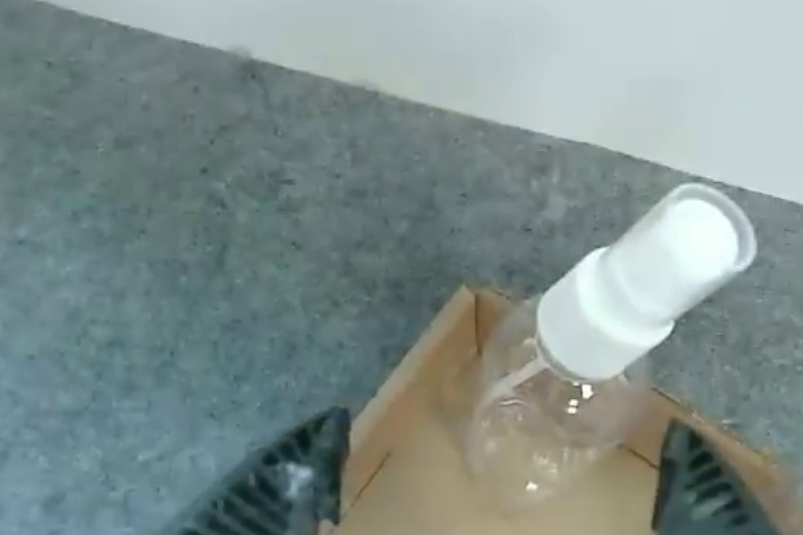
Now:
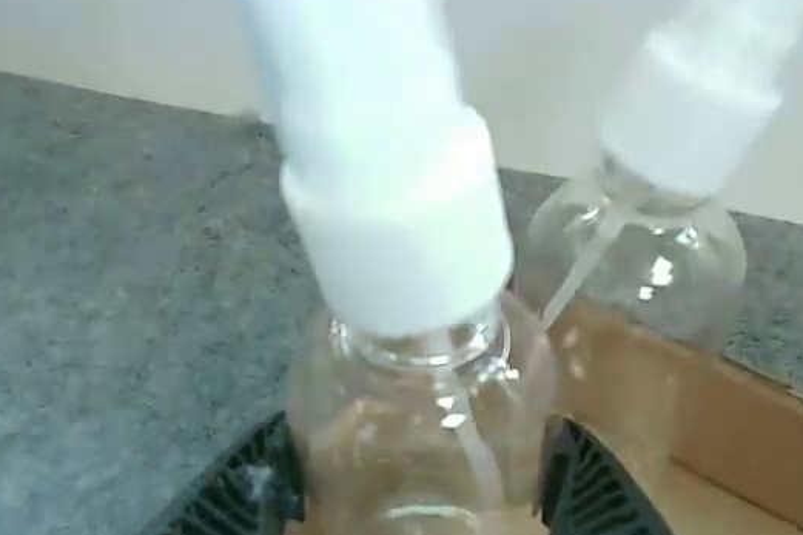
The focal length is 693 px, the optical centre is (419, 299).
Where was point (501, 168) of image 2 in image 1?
[484, 122]
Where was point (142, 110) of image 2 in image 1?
[130, 42]
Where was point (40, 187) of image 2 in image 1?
[47, 144]
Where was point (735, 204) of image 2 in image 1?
[696, 172]
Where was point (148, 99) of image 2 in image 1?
[133, 25]
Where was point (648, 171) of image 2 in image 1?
[574, 371]
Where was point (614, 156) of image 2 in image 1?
[551, 352]
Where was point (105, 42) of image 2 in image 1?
out of view
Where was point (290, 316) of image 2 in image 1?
[294, 294]
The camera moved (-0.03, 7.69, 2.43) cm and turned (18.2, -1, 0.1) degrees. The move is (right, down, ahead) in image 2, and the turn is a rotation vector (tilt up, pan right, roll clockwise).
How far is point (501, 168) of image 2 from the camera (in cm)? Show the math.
Match in image 1: (484, 122)
Lens distortion: small
With the camera's turn undone = (484, 122) rotated by (-18.2, 1, -0.1) degrees = (494, 346)
Parallax in y = 346 - 168 = 178 px
Pixels from centre = 346 - 299 = 47 px
Depth = (focal length * move down - pixels from centre * move ahead) / parallax = (693 * 7.69 - 47 * 2.43) / 178 = (5329.17 - 114.21) / 178 = 5214.96 / 178 = 29.3 cm
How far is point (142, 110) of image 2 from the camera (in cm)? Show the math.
Match in image 1: (130, 42)
Lens distortion: small
With the camera's turn undone = (130, 42) rotated by (-18.2, 1, -0.1) degrees = (161, 274)
Parallax in y = 274 - 110 = 164 px
Pixels from centre = 274 - 299 = -25 px
Depth = (focal length * move down - pixels from centre * move ahead) / parallax = (693 * 7.69 - (-25) * 2.43) / 164 = (5329.17 - (-60.75)) / 164 = 5389.92 / 164 = 32.9 cm
